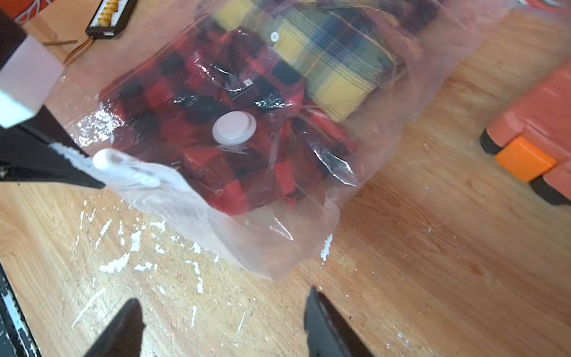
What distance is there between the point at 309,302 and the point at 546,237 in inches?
13.39

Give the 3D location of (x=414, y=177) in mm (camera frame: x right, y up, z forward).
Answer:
(139, 4, 374)

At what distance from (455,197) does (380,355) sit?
17.0 centimetres

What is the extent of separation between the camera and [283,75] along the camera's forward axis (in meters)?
0.362

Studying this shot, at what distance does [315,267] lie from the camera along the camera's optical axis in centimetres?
34.1

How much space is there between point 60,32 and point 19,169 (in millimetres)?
531

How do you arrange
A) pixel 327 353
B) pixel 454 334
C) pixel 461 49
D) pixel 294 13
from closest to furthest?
pixel 327 353 < pixel 454 334 < pixel 294 13 < pixel 461 49

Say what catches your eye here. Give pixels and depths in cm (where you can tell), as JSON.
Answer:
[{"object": "red check shirt", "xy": [170, 98]}, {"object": "yellow plaid shirt", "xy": [326, 43], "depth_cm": 35.4}, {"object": "orange case", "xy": [565, 139], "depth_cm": 32.4}, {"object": "vacuum bag", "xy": [290, 245]}, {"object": "table", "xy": [405, 296], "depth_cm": 33.1}, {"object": "white valve", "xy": [233, 128]}]

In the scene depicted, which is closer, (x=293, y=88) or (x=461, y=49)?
(x=293, y=88)

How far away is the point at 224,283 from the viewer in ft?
1.096

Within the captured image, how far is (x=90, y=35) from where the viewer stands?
48.3 centimetres

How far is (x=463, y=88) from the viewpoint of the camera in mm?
416

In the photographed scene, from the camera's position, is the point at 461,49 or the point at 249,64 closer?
the point at 249,64

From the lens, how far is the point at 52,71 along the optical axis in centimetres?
12.9

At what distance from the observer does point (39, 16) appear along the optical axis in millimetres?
531

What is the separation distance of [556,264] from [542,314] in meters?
0.047

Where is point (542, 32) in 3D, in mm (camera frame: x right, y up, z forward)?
(323, 180, 444)

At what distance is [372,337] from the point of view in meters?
0.318
